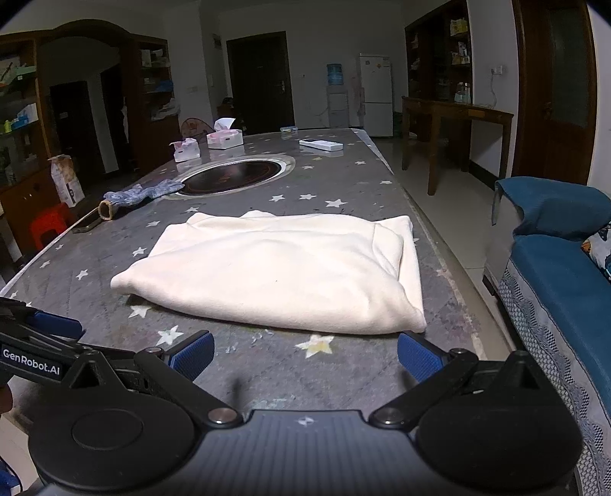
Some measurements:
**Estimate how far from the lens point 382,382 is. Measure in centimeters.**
Point 382,382 lies at roughly 16.4 cm from the camera.

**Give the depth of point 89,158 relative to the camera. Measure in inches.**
The camera is separated from point 89,158 by 136.0 in.

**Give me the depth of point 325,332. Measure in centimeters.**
Relative to the camera, point 325,332 sits at a depth of 20.4 cm.

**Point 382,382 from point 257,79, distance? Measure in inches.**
The distance from point 382,382 to point 257,79 is 203.1 in.

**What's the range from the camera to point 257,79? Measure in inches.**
In camera coordinates, point 257,79 has a depth of 160.9 in.

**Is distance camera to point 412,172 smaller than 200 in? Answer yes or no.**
yes

